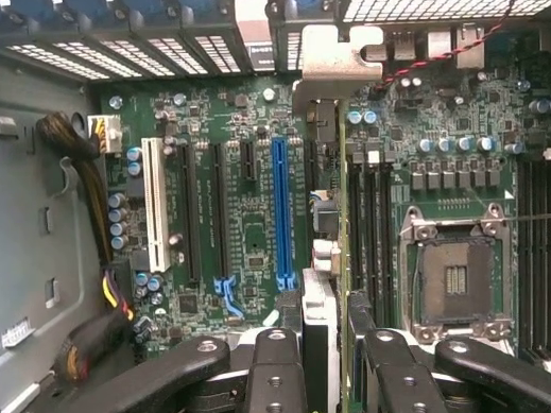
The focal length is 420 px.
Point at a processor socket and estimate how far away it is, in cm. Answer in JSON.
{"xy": [453, 278], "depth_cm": 28.4}
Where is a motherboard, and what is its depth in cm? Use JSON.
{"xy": [225, 119], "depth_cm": 27.5}
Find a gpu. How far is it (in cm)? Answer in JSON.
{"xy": [323, 337], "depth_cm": 12.4}
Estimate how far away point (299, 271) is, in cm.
27.8
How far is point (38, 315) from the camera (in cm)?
20.8
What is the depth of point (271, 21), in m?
0.169
